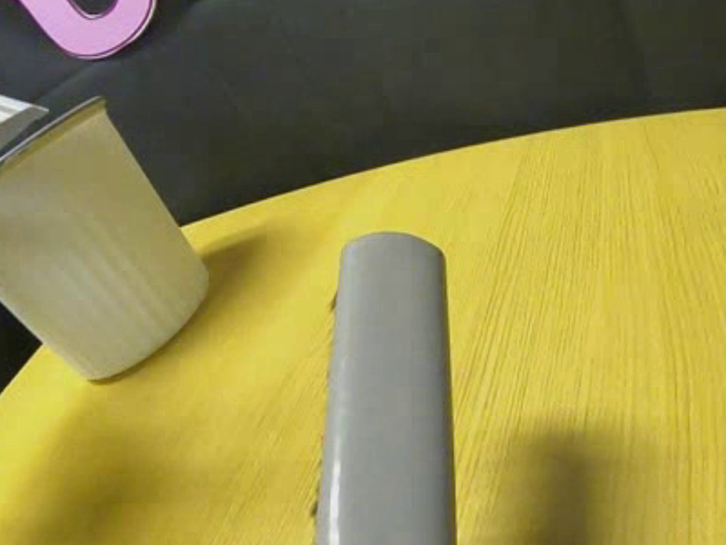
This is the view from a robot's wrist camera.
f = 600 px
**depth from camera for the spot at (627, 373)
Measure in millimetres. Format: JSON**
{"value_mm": 255}

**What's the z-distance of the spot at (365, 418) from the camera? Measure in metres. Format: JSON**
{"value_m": 0.133}

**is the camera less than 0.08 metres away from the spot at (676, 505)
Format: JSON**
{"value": false}

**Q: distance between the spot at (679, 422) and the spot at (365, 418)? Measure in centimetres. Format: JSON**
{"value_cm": 16.2}

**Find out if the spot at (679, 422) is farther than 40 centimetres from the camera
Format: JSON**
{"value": false}

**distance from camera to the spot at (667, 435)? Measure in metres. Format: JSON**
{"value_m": 0.213}

